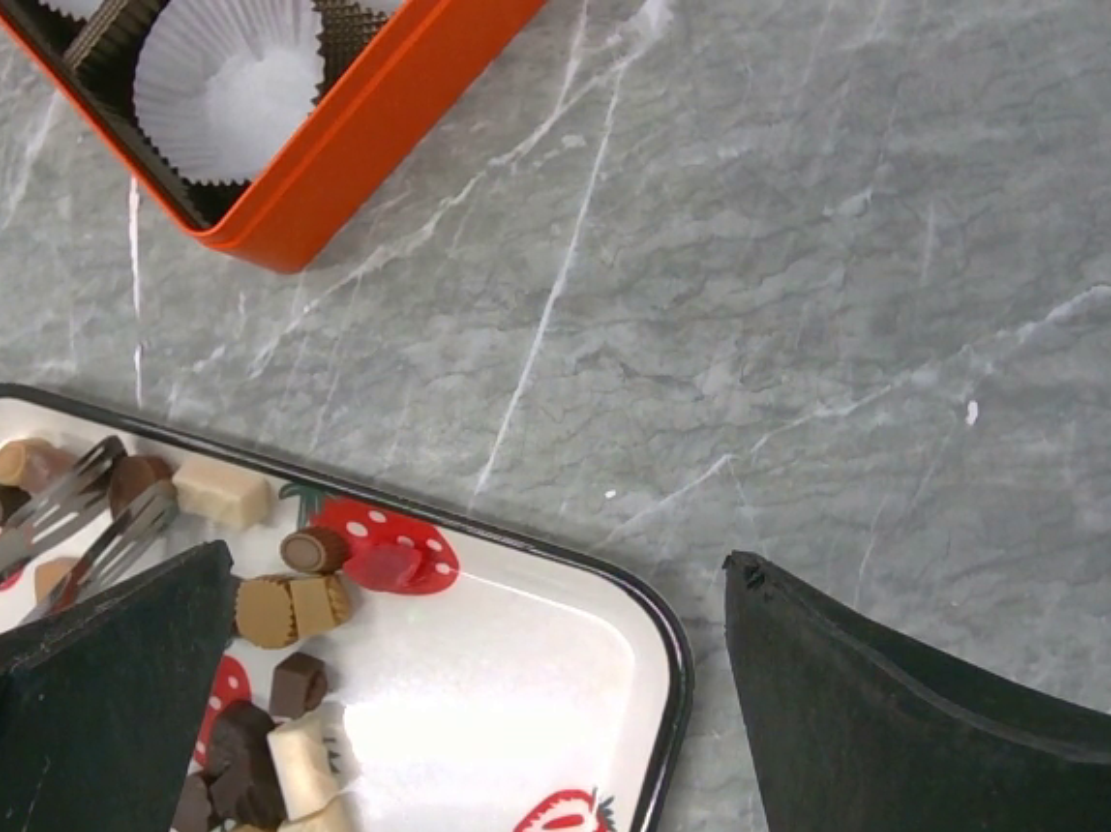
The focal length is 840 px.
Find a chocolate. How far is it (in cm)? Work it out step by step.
Position in the image: (302, 672)
Endpoints: (299, 653), (299, 716)
Span in the image = 716 - 653 = 63 px
Physical span ~ 2.5 cm
Distance from the camera = focal length * physical span / span in the image = 840 * 2.5 / 63 = 33.3 cm
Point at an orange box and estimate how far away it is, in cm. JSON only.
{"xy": [438, 39], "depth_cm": 29.6}
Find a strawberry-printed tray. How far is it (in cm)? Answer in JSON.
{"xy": [508, 701], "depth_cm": 33.1}
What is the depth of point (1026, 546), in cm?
28.7
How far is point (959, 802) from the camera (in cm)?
7.2
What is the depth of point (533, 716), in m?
0.33
